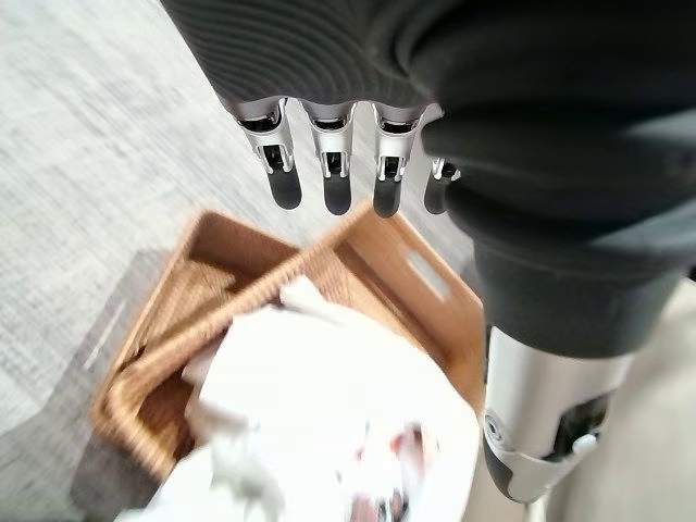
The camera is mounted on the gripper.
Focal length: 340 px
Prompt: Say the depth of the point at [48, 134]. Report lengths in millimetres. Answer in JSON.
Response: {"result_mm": 493}

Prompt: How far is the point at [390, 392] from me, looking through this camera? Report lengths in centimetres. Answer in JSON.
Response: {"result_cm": 31.8}

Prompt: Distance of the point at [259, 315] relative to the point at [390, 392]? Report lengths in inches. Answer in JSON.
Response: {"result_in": 5.8}

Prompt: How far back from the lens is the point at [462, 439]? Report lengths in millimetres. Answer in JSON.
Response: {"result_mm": 328}

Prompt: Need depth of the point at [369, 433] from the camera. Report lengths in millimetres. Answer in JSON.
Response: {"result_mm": 293}

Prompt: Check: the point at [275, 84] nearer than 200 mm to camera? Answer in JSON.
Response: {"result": true}

